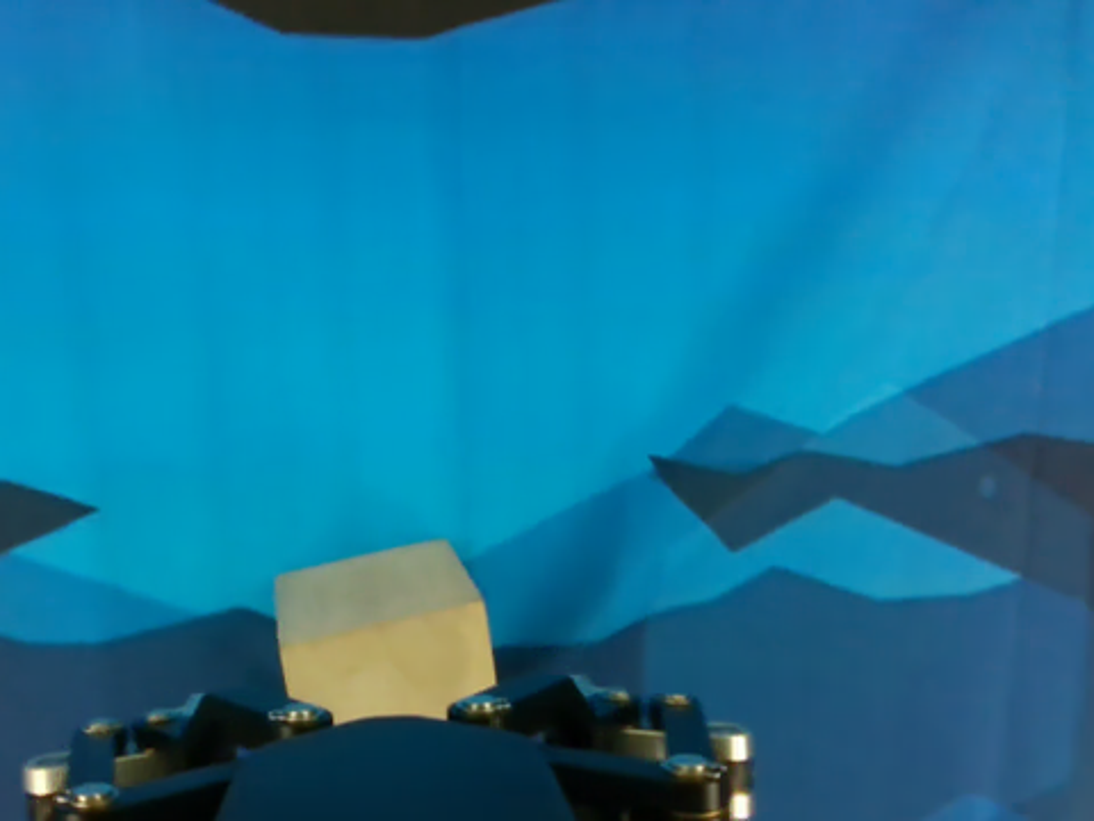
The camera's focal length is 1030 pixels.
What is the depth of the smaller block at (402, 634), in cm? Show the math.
Real size ~ 5.1 cm
Edges: (280, 655), (487, 621)
Size in pixels = sqrt((487 - 280)**2 + (655 - 621)**2) = 210 px
Distance = focal length * real size / size in pixels = 1030 * 5.1 / 210 = 25.0 cm
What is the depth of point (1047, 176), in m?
0.347
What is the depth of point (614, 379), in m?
0.340
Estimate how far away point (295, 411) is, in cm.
32.8
